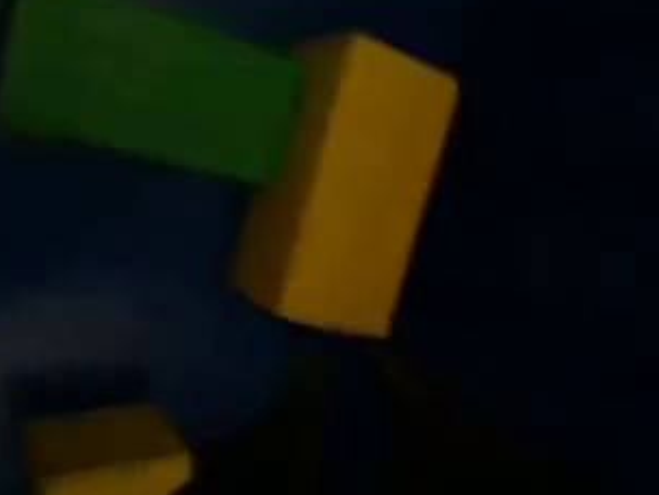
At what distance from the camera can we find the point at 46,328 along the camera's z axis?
141mm

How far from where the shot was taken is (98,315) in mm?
145

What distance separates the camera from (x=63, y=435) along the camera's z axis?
5.37 inches

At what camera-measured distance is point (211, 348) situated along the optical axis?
0.520 ft

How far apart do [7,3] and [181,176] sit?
0.155 ft

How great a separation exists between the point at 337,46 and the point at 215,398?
0.08m

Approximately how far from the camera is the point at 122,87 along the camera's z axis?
0.13 metres

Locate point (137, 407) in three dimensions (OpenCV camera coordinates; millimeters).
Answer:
(-42, 35, 150)

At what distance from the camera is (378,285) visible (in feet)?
0.50

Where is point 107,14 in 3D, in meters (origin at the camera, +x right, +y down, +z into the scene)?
(-0.040, -0.042, 0.124)

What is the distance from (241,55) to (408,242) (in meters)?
0.05

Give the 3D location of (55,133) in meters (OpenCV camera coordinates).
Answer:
(-0.049, -0.020, 0.123)

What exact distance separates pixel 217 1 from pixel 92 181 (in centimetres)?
4.7

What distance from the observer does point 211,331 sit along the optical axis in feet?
0.52

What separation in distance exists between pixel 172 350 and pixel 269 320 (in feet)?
0.08

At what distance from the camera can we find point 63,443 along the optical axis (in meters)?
0.13

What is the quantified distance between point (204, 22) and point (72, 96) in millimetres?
38

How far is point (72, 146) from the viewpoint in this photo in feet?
0.46
